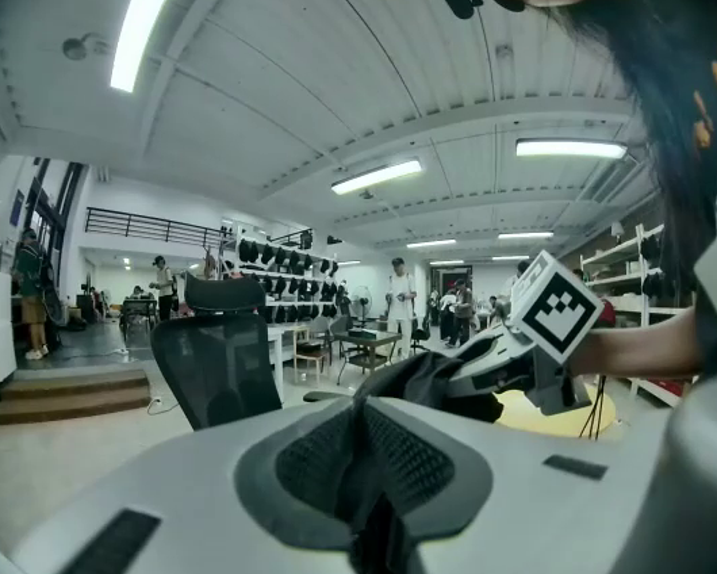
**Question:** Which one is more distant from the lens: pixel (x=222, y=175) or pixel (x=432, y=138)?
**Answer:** pixel (x=222, y=175)

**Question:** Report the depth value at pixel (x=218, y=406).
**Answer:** 1.8ft

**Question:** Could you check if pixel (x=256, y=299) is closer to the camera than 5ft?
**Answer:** yes

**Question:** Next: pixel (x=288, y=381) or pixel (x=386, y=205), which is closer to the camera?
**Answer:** pixel (x=288, y=381)

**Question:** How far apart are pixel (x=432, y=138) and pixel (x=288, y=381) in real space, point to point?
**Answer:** 11.1ft

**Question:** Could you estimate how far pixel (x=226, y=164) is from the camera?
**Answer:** 7.6ft

